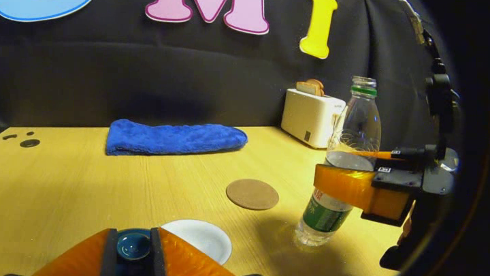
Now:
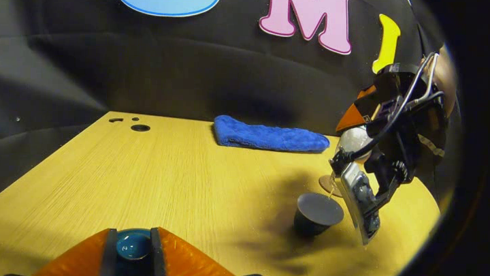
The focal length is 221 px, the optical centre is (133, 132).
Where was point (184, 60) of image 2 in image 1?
[66, 65]
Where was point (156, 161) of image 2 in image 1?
[26, 181]
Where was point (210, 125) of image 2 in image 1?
[107, 131]
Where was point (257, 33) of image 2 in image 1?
[145, 23]
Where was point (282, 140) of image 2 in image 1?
[185, 141]
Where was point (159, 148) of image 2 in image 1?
[38, 164]
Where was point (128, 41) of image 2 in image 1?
[9, 53]
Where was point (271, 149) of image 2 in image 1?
[170, 153]
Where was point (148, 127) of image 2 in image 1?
[38, 142]
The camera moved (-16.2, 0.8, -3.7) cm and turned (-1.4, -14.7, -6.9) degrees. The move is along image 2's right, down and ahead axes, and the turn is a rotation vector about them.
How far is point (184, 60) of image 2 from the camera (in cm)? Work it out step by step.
In image 1: (66, 65)
Lens distortion: too large to triangulate
Depth ≈ 61.7 cm
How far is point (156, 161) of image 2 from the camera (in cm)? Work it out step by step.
In image 1: (26, 181)
Lens distortion: too large to triangulate
Depth ≈ 46.8 cm
